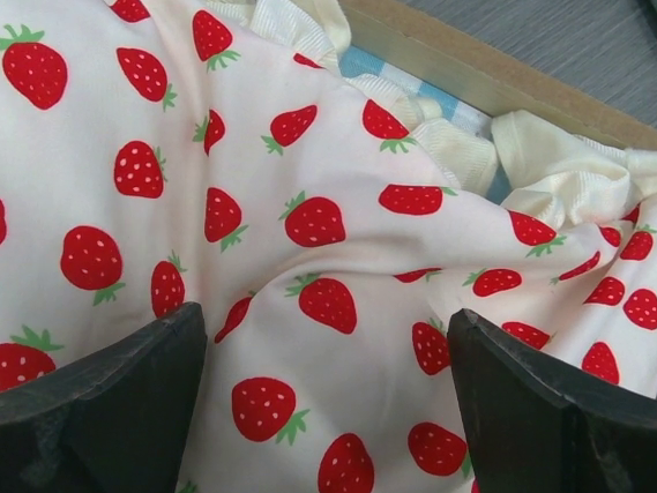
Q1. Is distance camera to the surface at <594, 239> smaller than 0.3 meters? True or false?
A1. True.

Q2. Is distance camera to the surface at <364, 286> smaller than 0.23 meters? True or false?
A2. True.

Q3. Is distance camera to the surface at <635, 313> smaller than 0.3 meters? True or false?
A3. True.

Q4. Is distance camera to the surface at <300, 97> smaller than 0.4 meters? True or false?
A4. True.

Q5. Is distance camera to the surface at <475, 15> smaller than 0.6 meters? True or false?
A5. True.

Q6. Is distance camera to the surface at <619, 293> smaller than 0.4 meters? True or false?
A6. True.

